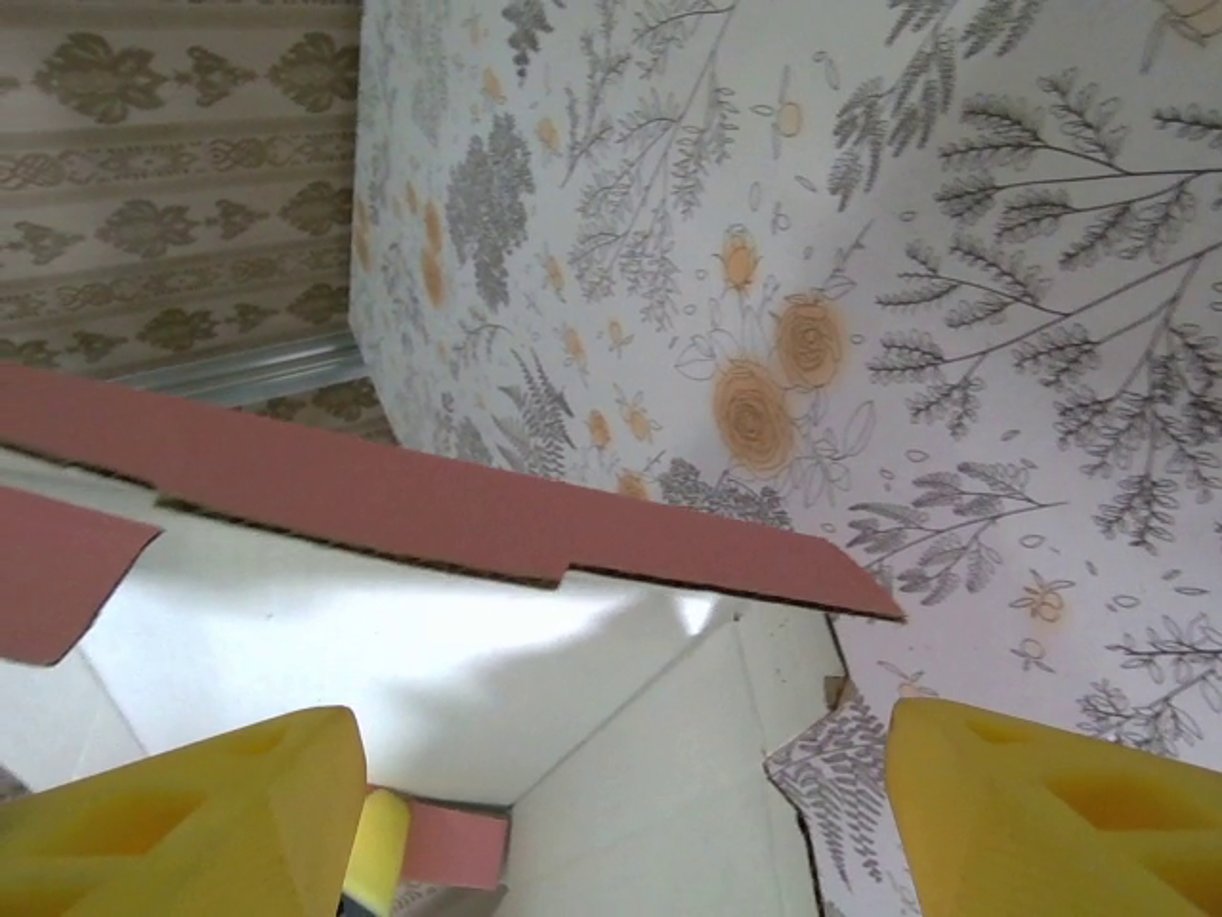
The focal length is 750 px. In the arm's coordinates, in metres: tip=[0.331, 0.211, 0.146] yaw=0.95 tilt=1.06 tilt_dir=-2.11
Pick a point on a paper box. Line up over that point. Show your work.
Paper box: pixel (600, 705)
Spot straight below the gripper: (1184, 467)
Gap right in the picture ~ -0.059 m
Gap up in the picture ~ -0.063 m
Picture right, in the arm's axes = (cos(yaw), sin(yaw)) = (cos(0.95), sin(0.95)) = (0.582, 0.813)
Picture up, in the arm's axes = (-sin(yaw), cos(yaw)) = (-0.813, 0.582)
Move = gap right * picture right + gap up * picture up = -0.059 * (0.582, 0.813) + (-0.063) * (-0.813, 0.582) = (0.017, -0.085) m
Target = tip + move = (0.331, 0.211) + (0.017, -0.085) = (0.348, 0.126) m
Distance to move = sqrt(0.017**2 + (-0.085)**2) = 0.087 m
Already lined up (within 0.02 m)? 0.087 >= 0.02, so no
